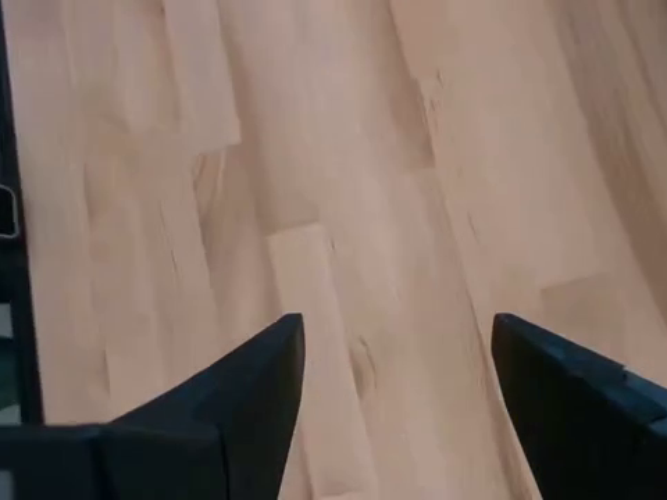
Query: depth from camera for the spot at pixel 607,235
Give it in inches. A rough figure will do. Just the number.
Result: 12
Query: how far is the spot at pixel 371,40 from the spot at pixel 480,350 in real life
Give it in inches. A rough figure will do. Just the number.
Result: 10
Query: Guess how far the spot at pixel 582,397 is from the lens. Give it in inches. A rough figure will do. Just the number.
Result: 3
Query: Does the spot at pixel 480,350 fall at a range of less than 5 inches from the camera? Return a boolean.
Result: false
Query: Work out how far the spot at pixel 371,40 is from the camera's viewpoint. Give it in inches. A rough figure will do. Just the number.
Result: 14
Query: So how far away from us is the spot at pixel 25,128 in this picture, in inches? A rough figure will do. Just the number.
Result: 16
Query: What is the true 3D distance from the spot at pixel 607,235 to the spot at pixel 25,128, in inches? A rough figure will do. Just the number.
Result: 19
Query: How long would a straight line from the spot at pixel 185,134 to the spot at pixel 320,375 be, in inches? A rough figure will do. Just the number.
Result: 9
